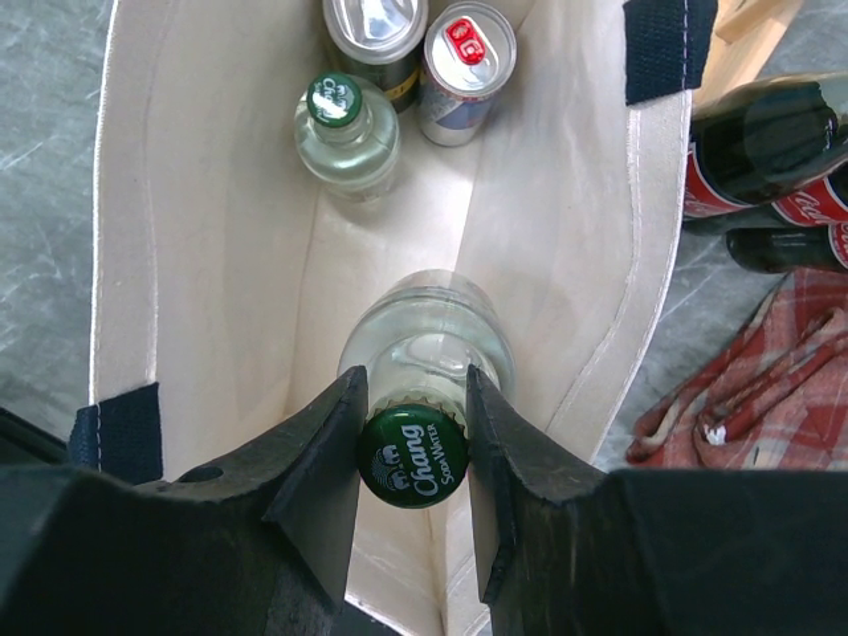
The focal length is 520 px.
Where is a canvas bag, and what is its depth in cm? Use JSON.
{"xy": [199, 265], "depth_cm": 23.2}
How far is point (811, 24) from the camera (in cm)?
43.2
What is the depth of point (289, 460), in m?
0.083
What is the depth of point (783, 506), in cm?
3.2
